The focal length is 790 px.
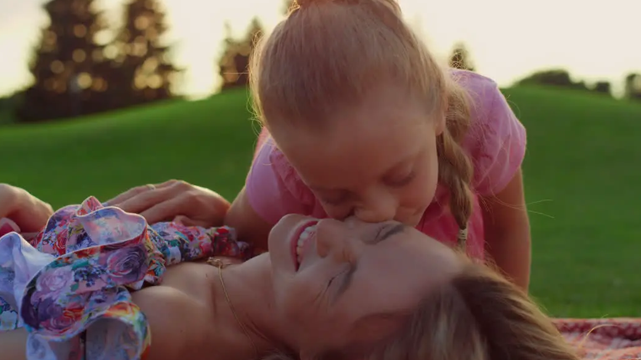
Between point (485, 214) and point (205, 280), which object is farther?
point (485, 214)

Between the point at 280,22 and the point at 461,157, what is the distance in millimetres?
731

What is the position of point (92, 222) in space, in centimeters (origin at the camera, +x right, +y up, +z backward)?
(-63, -12, -219)

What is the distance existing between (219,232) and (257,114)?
504 mm

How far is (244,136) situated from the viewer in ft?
60.6

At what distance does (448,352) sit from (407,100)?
686 millimetres

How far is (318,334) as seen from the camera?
80.5 inches

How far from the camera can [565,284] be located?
618 cm

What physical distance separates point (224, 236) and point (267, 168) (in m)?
0.29

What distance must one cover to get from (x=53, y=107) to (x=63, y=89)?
1.06 meters

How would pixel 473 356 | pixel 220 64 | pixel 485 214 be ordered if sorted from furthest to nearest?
pixel 220 64
pixel 485 214
pixel 473 356

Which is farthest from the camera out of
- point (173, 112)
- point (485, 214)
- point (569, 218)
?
point (173, 112)

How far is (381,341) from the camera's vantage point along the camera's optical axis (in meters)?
1.94

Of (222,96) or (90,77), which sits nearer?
(222,96)

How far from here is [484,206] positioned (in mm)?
3094

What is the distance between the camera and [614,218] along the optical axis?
10.4 m

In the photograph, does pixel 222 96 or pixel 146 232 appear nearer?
pixel 146 232

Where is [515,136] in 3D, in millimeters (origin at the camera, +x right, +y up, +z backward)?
(724, 160, -2912)

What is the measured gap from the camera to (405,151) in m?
2.07

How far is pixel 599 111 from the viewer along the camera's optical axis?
760 inches

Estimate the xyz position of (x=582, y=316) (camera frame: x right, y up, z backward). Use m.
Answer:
(1.61, -0.84, -4.83)

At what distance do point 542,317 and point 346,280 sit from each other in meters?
0.51

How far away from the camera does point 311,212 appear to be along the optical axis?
2.86 meters
